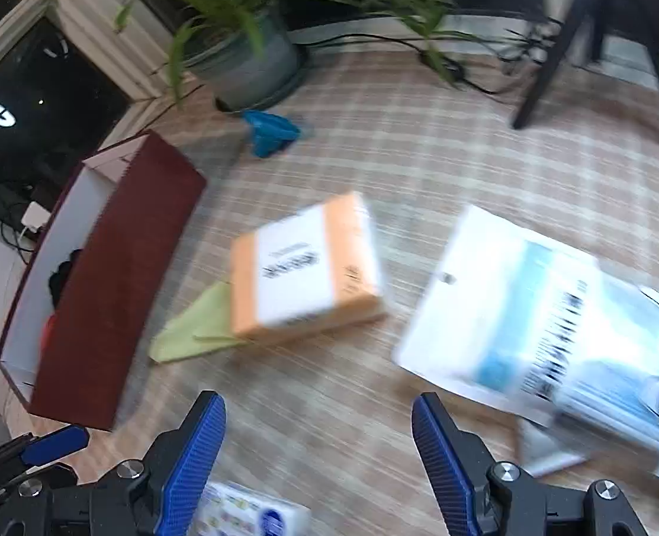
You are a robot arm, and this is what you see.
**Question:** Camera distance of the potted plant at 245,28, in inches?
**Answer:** 12

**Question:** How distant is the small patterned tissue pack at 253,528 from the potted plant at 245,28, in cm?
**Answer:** 43

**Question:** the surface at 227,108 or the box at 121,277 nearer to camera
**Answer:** box at 121,277

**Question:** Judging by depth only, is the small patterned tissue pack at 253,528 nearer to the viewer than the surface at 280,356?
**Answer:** yes

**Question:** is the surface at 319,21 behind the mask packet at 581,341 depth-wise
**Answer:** yes

